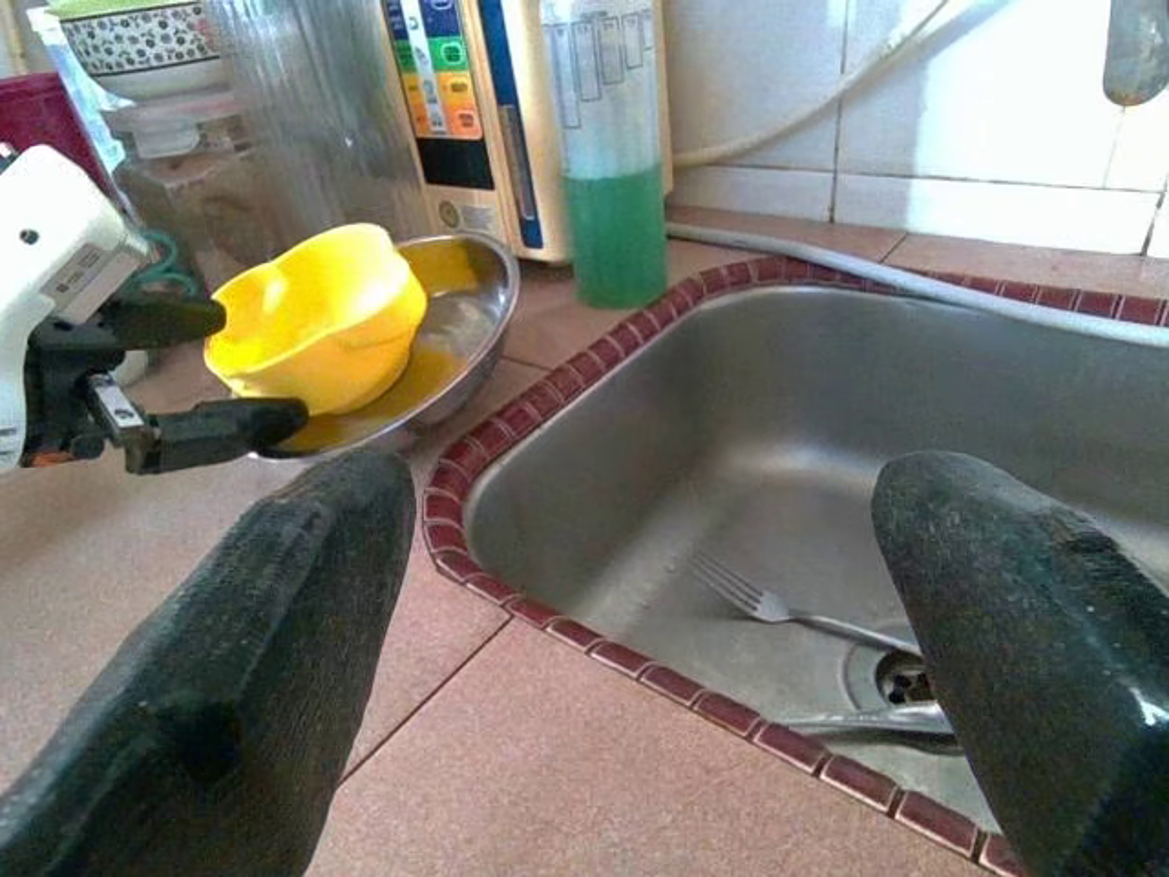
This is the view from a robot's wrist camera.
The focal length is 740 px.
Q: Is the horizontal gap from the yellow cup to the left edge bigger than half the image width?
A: No.
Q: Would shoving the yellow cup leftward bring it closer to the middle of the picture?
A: No.
